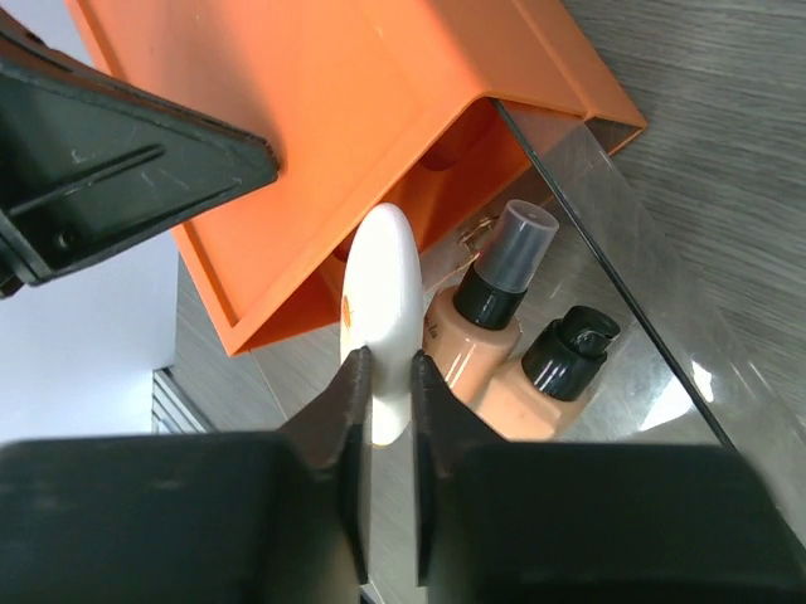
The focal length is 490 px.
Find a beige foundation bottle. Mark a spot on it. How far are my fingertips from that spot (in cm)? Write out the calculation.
Where the fingertips would meet: at (395, 361), depth ≈ 14.9 cm
Beige foundation bottle: at (533, 399), depth ≈ 17.1 cm
Ahead = object depth - fingertip depth = 17.1 - 14.9 = 2.2 cm
Right of the fingertips ≈ 4.7 cm
Down from the fingertips ≈ 1.6 cm
Total distance = sqrt(ahead^2 + right^2 + down^2) = sqrt(2.2^2 + 4.7^2 + 1.6^2) = 5.4 cm
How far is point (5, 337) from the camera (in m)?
0.499
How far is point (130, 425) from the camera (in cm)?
68.6
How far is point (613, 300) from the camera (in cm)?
25.1
